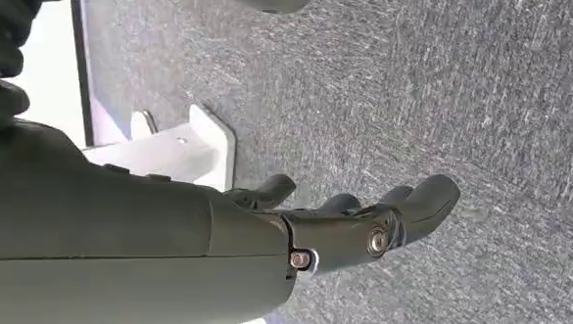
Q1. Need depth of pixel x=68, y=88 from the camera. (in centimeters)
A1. about 299.0 centimeters

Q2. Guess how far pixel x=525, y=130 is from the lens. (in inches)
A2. about 22.9 inches

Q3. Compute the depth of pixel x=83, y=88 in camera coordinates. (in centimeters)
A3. about 305.3 centimeters

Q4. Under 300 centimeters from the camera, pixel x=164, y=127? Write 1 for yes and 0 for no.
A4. 1

